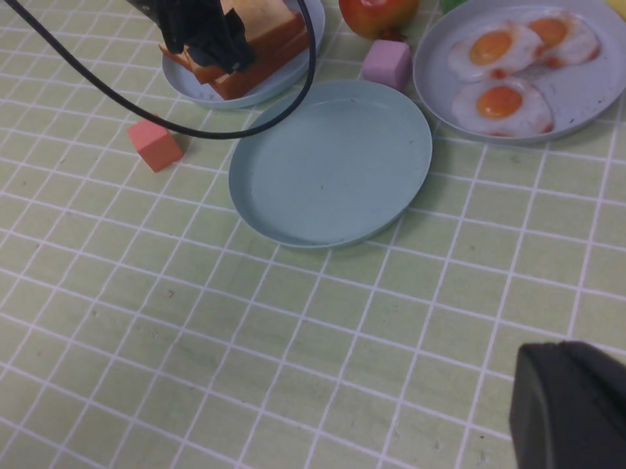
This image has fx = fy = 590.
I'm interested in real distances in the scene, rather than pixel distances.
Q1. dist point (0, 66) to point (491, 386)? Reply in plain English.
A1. Point (0, 66) and point (491, 386) sit about 729 millimetres from each other.

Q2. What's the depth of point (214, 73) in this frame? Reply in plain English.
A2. The photo places point (214, 73) at a depth of 589 millimetres.

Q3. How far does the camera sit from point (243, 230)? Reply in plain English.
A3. The distance from the camera to point (243, 230) comes out to 536 millimetres.

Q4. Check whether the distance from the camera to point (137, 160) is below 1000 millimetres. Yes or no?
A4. Yes

